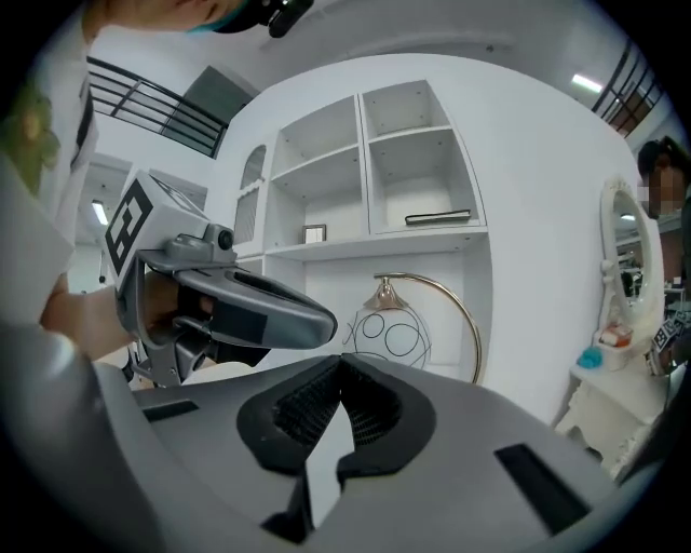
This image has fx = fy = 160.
Estimate how far from the lens the surface at <320, 133> is.
(A) 123.2 centimeters (B) 34.9 centimeters (C) 65.6 centimeters
=> (C) 65.6 centimeters
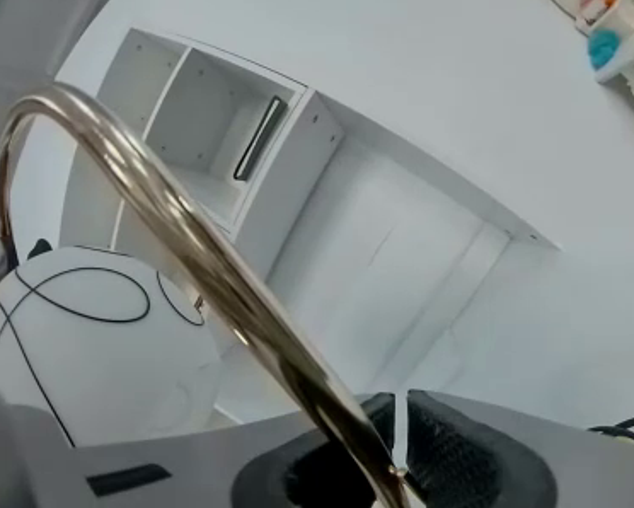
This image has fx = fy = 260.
Estimate how far from the lens the surface at <263, 169> is.
(A) 21.3 centimeters (B) 45.7 centimeters (C) 97.8 centimeters
=> (B) 45.7 centimeters
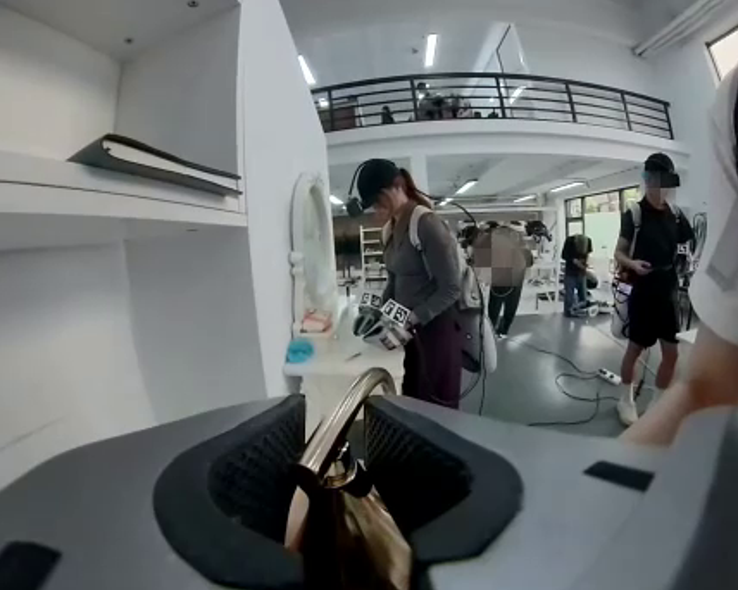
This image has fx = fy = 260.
Estimate how far from the lens the surface at <328, 275> is.
(A) 97.8 centimeters (B) 58.5 centimeters (C) 163.4 centimeters
=> (C) 163.4 centimeters
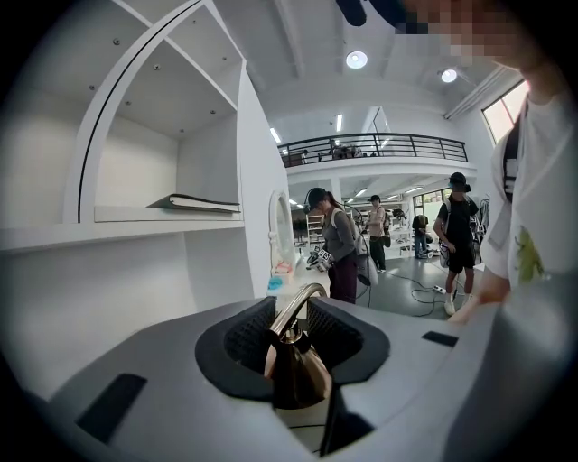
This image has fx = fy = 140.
Estimate how far from the lens the surface at <405, 255> is.
(A) 230.2 centimeters (B) 342.6 centimeters
=> (B) 342.6 centimeters
